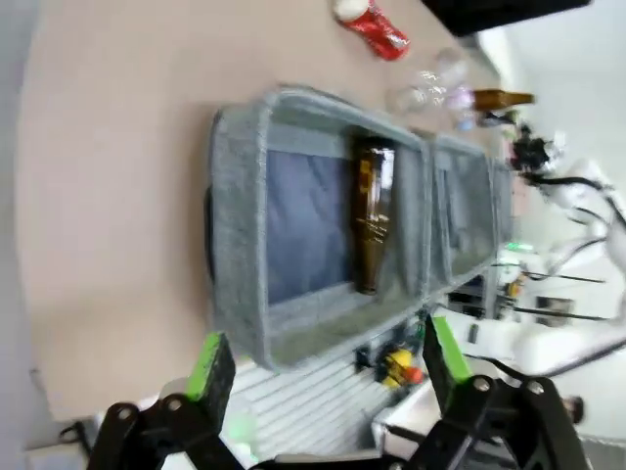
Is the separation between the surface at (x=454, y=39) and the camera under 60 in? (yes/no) Yes
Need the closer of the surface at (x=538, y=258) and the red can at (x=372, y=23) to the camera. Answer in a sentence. Between the red can at (x=372, y=23) and the surface at (x=538, y=258), the nearer to the camera turns out to be the red can at (x=372, y=23).
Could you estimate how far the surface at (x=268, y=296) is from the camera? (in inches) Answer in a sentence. The camera sees the surface at (x=268, y=296) at a depth of 13.9 in.
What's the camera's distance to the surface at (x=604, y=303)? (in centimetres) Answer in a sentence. The distance between the lens and the surface at (x=604, y=303) is 216.3 cm.
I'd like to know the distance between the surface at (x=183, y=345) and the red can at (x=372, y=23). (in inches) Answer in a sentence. As the crow flies, the surface at (x=183, y=345) to the red can at (x=372, y=23) is 17.4 in.
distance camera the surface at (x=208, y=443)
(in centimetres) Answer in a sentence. The z-distance from the camera to the surface at (x=208, y=443) is 8.3 cm.
